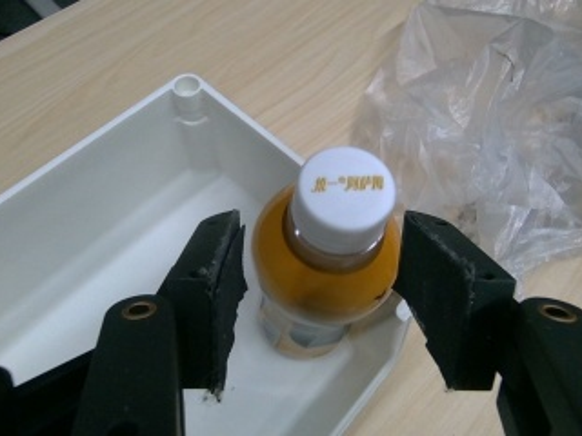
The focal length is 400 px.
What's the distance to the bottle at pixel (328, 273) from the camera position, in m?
0.133 m

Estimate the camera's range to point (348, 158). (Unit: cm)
11.9 cm

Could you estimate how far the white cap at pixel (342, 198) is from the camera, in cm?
11.3 cm

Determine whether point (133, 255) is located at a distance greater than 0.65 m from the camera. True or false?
False

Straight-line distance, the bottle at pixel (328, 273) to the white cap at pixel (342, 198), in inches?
1.2 in

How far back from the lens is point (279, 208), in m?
0.146 m

